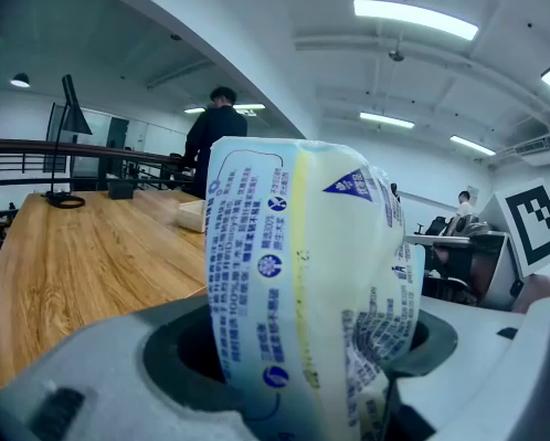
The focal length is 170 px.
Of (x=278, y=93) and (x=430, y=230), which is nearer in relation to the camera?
(x=278, y=93)

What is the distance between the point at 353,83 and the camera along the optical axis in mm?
2614

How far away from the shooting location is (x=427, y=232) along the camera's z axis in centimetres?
337.6

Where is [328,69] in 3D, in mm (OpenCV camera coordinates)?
(946, -3012, 2450)

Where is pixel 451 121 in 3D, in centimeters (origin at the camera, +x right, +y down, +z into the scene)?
(388.7, -224.9, 210.6)

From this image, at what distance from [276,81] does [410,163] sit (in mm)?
4024

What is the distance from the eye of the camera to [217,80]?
3636 mm

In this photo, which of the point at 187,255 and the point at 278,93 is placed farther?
the point at 278,93

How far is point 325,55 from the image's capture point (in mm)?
2109

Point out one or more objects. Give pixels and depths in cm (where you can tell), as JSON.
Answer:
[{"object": "packet", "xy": [306, 303]}, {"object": "box", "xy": [190, 216], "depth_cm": 59.0}]

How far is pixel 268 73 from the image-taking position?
6.220 feet

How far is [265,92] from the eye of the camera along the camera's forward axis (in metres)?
1.989

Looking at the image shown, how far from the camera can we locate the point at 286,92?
7.936ft

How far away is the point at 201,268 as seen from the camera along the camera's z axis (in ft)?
1.341

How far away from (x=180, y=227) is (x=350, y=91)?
432.7 cm

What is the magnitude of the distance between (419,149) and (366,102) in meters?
2.130

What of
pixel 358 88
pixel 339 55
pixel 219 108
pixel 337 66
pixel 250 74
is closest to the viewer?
pixel 219 108

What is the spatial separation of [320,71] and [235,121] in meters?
2.766
